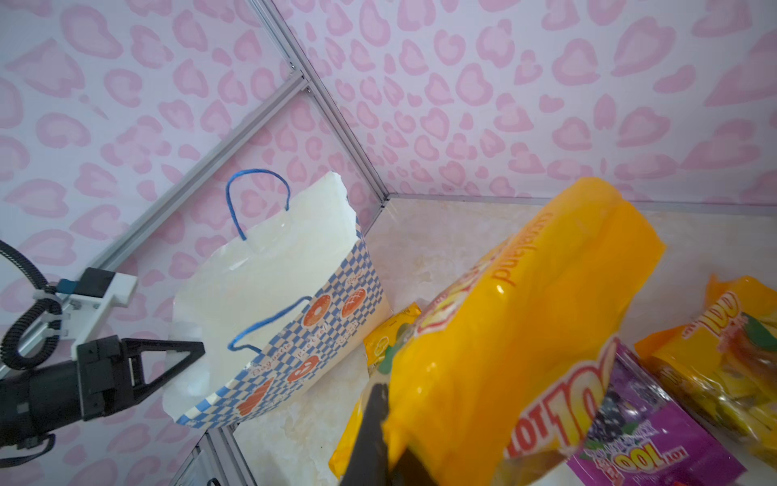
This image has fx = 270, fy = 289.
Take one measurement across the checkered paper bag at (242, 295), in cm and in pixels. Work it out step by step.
Actual span ≈ 25.9 cm
Opposite edges: (173, 321), (366, 250)
Apparent span = √((366 - 173)² + (321 - 250)²) = 206 px
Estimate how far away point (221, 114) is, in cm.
59.6
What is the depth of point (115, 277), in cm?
30.8
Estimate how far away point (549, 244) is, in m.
0.105
